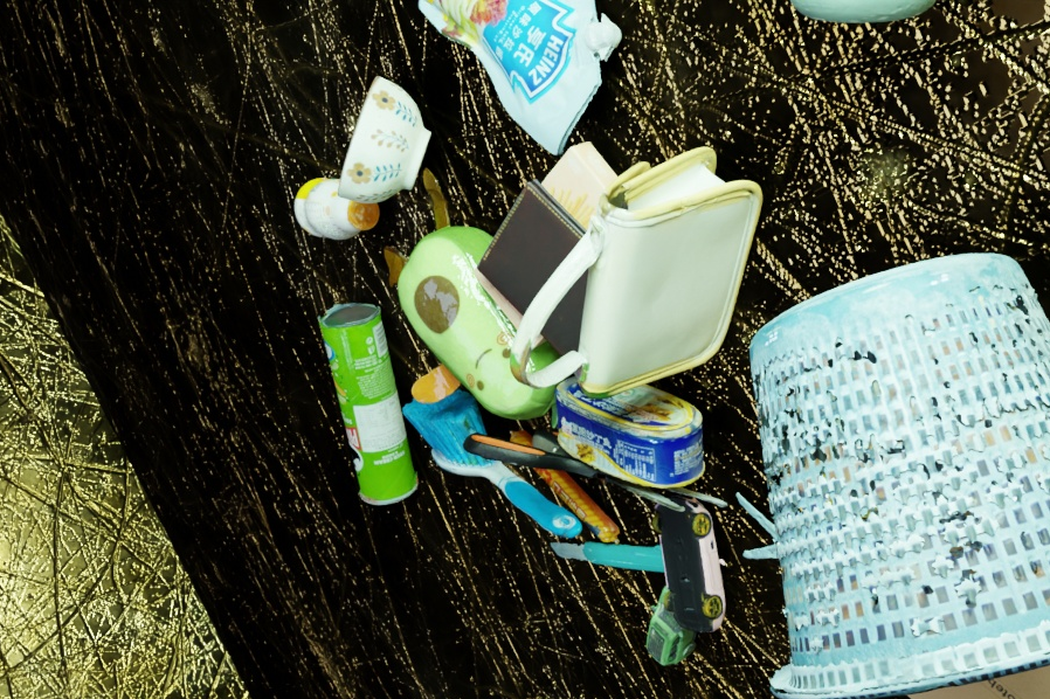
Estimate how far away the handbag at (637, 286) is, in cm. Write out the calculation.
Opposite edges: (709, 147), (549, 386)
True span: about 19.3 cm
Apparent span = sqrt((709 - 549)^2 + (386 - 147)^2) = 288 px
Focal length: about 1070 px
Depth = focal length * true span / apparent span = 1070 * 19.3 / 288 = 71.7 cm
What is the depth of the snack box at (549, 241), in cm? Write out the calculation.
Opposite edges: (590, 142), (545, 340)
True span: about 16.0 cm
Apparent span = sqrt((590 - 545)^2 + (340 - 142)^2) = 203 px
Depth = focal length * true span / apparent span = 1070 * 16.0 / 203 = 84.3 cm
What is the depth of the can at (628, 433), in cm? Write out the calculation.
Opposite edges: (554, 425), (702, 443)
True span: about 12.2 cm
Apparent span = sqrt((702 - 554)^2 + (443 - 425)^2) = 149 px
Depth = focal length * true span / apparent span = 1070 * 12.2 / 149 = 87.6 cm
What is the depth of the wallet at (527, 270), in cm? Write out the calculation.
Opposite edges: (545, 189), (546, 341)
True span: about 11.8 cm
Apparent span = sqrt((546 - 545)^2 + (341 - 189)^2) = 152 px
Depth = focal length * true span / apparent span = 1070 * 11.8 / 152 = 83.1 cm
